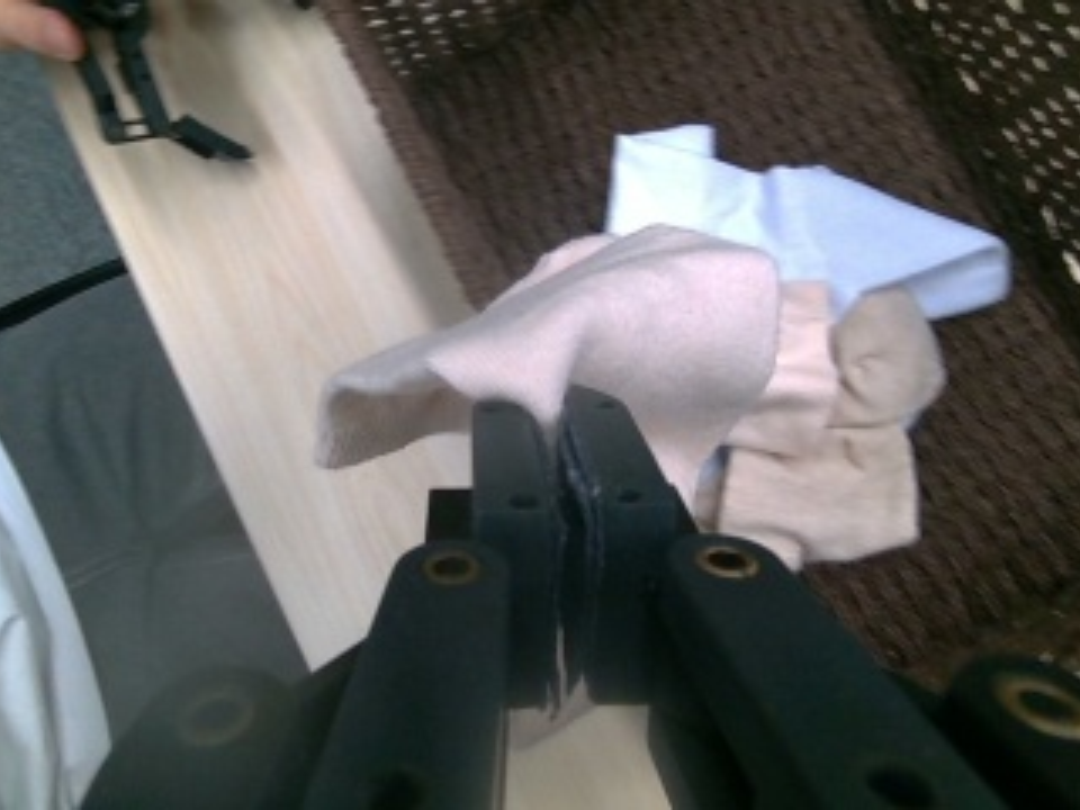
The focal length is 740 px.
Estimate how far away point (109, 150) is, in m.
0.420
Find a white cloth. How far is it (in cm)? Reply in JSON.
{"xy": [848, 237], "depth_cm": 34.1}
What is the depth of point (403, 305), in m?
0.392
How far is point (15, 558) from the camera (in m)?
0.467
